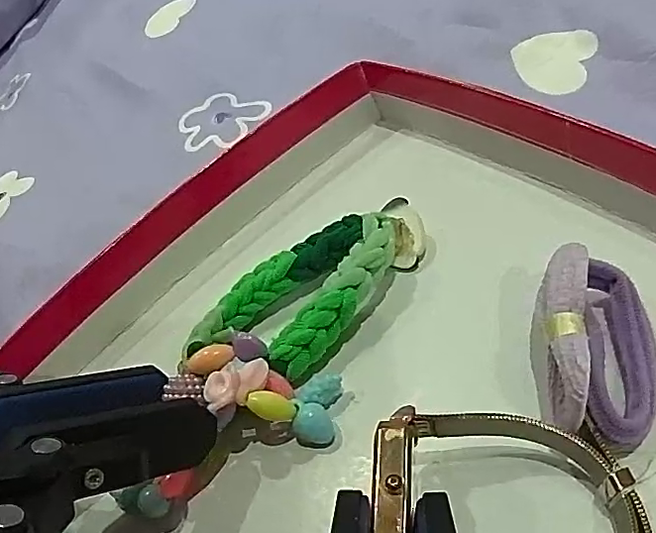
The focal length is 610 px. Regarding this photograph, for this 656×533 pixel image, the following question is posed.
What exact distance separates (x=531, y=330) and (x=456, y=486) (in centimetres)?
4.7

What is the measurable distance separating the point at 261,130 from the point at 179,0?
205 mm

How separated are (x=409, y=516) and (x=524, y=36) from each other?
0.679 feet

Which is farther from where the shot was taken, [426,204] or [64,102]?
[64,102]

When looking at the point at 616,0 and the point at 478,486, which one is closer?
the point at 478,486

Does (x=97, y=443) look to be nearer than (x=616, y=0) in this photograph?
Yes

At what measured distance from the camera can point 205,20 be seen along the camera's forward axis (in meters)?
0.335

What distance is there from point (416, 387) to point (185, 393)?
0.062m

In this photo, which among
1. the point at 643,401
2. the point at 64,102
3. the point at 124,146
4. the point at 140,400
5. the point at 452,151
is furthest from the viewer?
the point at 64,102

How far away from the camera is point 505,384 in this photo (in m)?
0.146

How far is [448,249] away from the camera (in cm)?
18.3

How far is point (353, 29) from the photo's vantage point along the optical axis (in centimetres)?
27.5

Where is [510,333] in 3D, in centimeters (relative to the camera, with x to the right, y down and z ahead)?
(4.8, 1.7, 15.6)

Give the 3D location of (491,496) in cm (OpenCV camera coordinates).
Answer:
(3.7, 5.2, 12.7)

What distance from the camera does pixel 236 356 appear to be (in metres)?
0.164

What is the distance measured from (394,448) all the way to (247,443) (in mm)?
55

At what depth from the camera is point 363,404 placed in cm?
15.7

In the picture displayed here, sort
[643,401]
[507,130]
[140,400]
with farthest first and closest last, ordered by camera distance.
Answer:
[507,130] → [140,400] → [643,401]

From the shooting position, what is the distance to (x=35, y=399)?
0.455 feet

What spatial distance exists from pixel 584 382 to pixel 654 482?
0.029 metres

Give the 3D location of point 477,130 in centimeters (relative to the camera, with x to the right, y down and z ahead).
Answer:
(5.0, -4.8, 20.3)

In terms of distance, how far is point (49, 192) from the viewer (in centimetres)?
28.8

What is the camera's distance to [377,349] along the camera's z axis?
0.551ft
